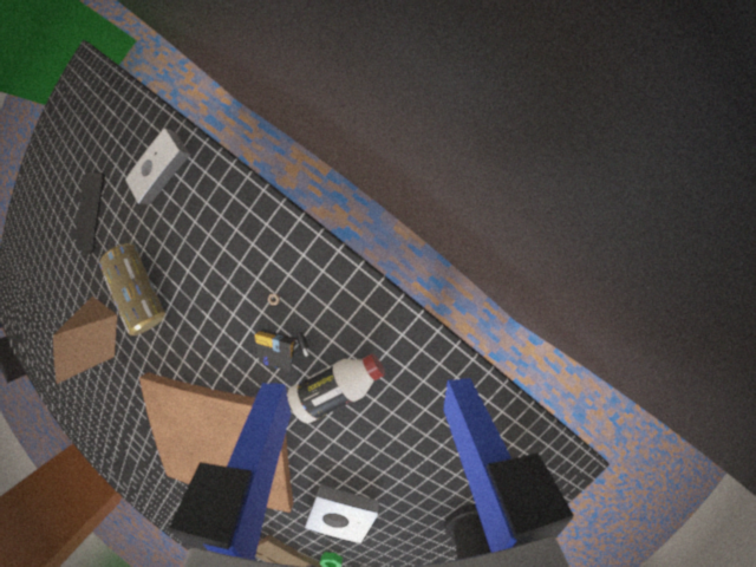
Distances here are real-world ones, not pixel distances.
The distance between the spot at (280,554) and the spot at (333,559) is 11 centimeters.
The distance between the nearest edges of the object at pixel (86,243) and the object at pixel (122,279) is 9 centimeters.
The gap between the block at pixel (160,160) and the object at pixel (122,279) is 6 centimeters.
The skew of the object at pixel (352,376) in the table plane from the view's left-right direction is 31 degrees.
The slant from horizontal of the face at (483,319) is 0 degrees.
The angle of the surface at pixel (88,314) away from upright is 0 degrees.
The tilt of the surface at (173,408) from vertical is 90 degrees.
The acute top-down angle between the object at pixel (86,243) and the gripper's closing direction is 76 degrees.
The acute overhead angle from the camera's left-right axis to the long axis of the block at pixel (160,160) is 40 degrees.
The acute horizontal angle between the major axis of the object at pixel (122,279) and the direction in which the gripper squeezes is 61 degrees.
